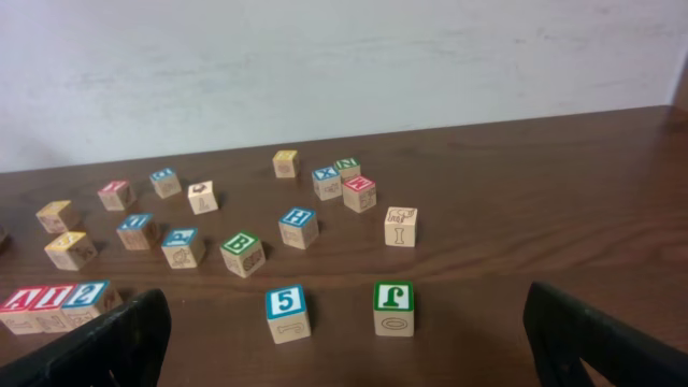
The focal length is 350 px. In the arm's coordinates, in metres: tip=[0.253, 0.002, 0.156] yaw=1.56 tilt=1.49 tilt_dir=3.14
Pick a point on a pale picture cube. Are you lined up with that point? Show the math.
Pale picture cube: pixel (242, 252)
Spot straight below the gripper: below the image
Error right in the image ~ -0.110 m
Error up in the image ~ 0.196 m
Image right, in the arm's axes = (cos(yaw), sin(yaw)) = (cos(1.56), sin(1.56)) = (0.011, 1.000)
Image up, in the arm's axes = (-sin(yaw), cos(yaw)) = (-1.000, 0.011)
Move = error right * image right + error up * image up = -0.110 * (0.011, 1.000) + 0.196 * (-1.000, 0.011) = (-0.197, -0.108) m
Target = tip + move = (0.253, 0.002) + (-0.197, -0.108) = (0.056, -0.106) m
Distance to move = sqrt((-0.197)**2 + (-0.108)**2) = 0.225 m
Lined up (within 0.02 m)? 0.225 >= 0.02, so no
